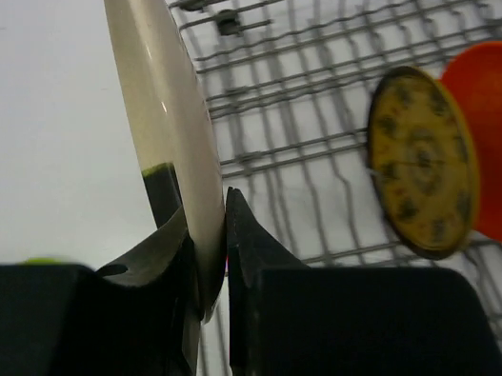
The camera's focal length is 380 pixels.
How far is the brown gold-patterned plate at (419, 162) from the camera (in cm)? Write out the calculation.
True span: about 14.6 cm
Edges: (391, 69), (453, 253)
Apparent span = sqrt((453 - 391)^2 + (253 - 69)^2) = 194 px
Depth = focal length * true span / apparent span = 380 * 14.6 / 194 = 28.6 cm
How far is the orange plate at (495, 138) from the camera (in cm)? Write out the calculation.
True span: about 14.0 cm
Edges: (486, 43), (486, 234)
Apparent span = 234 - 43 = 191 px
Depth = focal length * true span / apparent span = 380 * 14.0 / 191 = 27.9 cm
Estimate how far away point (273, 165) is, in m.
0.389
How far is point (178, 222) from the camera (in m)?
0.107
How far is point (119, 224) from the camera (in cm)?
40.7
